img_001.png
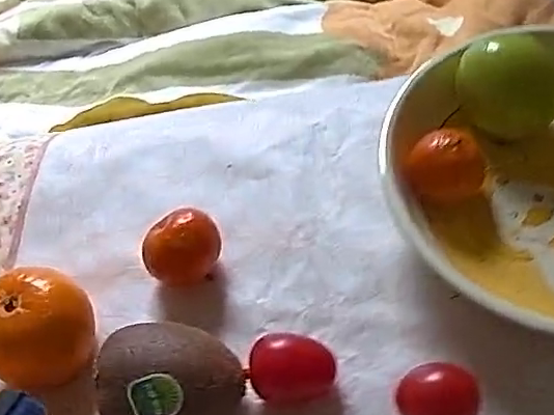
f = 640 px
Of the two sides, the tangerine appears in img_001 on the left.
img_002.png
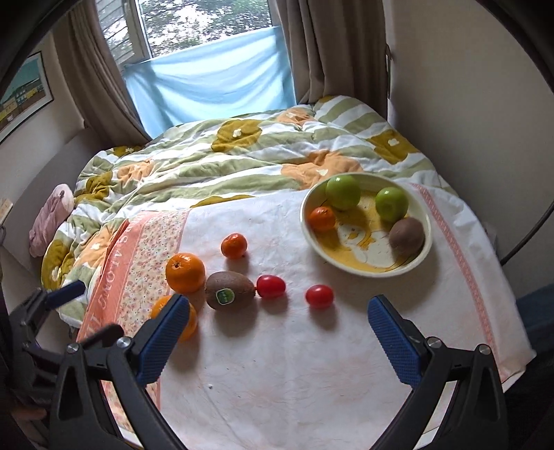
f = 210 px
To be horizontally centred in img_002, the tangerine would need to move right.
